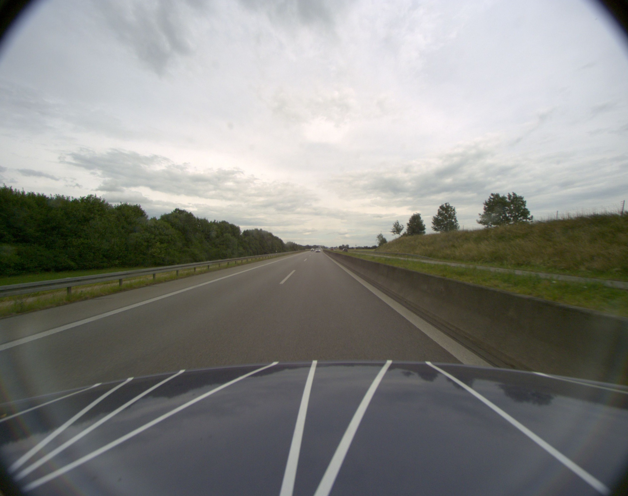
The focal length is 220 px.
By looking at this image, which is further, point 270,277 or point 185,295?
point 270,277

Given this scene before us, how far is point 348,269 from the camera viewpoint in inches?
615

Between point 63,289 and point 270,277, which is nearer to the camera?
point 63,289

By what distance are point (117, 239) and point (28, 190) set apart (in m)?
13.8

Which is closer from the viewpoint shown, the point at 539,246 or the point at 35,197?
the point at 539,246

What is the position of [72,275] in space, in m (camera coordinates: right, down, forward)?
(-36.50, 3.72, 33.18)

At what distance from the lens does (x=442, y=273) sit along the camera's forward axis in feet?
20.5

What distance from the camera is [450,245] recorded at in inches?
1411

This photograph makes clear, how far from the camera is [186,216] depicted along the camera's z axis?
70.7 metres

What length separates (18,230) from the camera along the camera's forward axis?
3525cm

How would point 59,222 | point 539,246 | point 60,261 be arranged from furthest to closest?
point 59,222 → point 60,261 → point 539,246

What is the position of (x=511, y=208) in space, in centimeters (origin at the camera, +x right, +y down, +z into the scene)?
(2899, -621, 3251)

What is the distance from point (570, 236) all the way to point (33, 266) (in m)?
65.7

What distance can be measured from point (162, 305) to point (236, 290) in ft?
8.99

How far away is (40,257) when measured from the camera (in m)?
34.1

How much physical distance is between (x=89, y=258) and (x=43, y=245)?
781cm

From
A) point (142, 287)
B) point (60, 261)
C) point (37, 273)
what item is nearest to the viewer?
point (142, 287)

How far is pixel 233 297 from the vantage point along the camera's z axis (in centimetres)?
785

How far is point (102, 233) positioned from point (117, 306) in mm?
50597

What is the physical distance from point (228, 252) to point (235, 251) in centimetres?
595

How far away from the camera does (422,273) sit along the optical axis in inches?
275

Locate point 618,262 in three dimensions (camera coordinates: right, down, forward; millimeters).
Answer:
(19982, 796, 14517)

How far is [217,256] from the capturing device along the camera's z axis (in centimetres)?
6866
